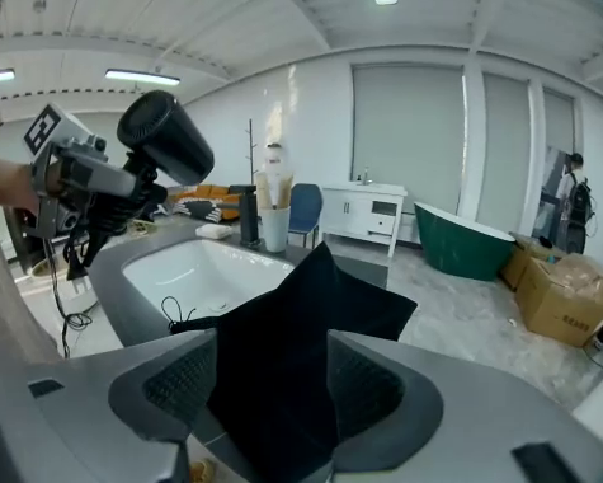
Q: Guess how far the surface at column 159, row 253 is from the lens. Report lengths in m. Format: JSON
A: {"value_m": 0.511}
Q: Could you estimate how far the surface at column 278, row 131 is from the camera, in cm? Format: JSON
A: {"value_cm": 302.7}
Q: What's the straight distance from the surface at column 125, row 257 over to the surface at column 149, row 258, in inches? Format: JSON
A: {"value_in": 3.3}
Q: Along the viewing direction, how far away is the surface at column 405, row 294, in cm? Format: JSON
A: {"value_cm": 167.1}
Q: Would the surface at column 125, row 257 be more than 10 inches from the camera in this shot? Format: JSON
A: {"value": true}
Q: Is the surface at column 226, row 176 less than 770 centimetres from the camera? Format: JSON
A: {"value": true}
